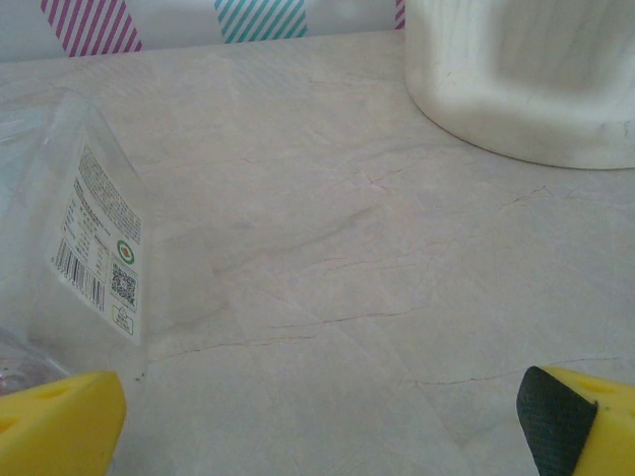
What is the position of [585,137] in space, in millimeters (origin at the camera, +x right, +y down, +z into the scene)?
(147, -55, 217)

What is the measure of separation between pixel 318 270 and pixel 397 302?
0.043 meters

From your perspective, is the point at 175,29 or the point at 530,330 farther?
the point at 175,29

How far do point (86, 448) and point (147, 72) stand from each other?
0.374 metres

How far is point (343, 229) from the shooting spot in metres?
0.221

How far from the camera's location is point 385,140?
270 mm

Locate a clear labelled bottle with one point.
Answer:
(97, 249)

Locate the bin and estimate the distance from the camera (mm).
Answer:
[533, 76], 212 mm

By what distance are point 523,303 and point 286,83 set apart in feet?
0.824

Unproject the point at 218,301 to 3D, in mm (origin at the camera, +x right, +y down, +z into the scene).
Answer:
(-49, 32, 197)

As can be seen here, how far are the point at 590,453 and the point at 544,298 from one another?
0.124 m

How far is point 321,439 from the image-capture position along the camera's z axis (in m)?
0.151

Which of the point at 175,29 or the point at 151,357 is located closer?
the point at 151,357

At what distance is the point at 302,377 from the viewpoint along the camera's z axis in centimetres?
16.8

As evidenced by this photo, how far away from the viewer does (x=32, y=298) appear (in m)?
0.138

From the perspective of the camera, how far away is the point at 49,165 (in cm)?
15.9

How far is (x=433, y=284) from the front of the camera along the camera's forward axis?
192 mm

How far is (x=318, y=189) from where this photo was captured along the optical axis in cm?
24.5

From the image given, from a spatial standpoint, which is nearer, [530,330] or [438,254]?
[530,330]
